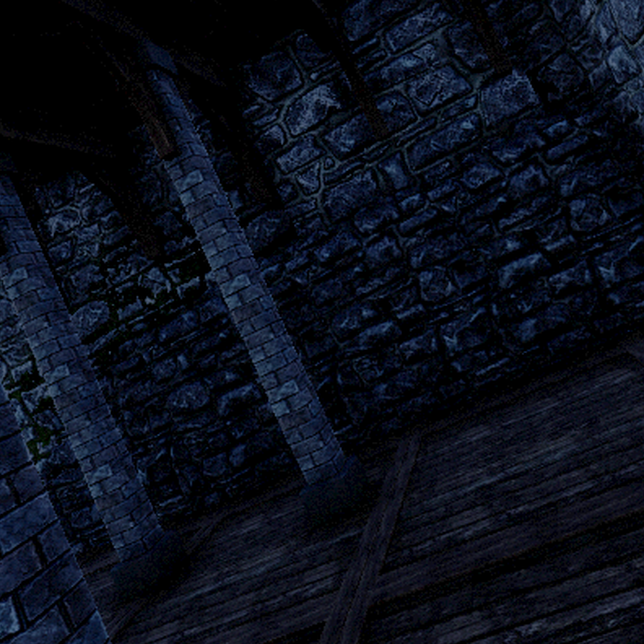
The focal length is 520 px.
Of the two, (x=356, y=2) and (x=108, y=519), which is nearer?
(x=108, y=519)

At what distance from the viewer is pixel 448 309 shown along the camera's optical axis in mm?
7026

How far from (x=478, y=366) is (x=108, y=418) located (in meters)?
4.60

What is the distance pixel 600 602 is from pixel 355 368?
16.1 ft

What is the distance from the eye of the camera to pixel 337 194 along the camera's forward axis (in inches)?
301

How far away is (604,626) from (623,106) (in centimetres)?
577

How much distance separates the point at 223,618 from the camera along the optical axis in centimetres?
494

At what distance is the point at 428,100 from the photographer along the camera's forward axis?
6.99 metres

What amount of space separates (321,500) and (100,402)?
2912 millimetres

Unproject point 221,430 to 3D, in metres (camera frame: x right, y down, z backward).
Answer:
(-1.43, 1.54, -8.46)

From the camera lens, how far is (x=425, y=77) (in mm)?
6948

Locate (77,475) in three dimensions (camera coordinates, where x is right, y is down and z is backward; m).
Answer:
(-4.00, 2.45, -9.88)

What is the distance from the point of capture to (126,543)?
21.6ft

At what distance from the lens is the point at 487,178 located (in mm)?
6669

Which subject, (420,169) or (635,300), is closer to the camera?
(635,300)

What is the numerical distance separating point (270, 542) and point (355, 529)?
1233 mm

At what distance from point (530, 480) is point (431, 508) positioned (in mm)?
941

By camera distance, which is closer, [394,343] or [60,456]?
[394,343]

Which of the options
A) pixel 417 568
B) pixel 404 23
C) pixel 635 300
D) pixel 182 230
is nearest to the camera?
pixel 417 568

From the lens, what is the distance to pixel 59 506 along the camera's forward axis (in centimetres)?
1014

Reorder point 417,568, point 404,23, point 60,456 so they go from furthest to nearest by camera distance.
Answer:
point 60,456
point 404,23
point 417,568

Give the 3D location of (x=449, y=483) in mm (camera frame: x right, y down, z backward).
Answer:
(1230, 1476, -5043)

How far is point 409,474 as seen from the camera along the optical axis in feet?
18.7
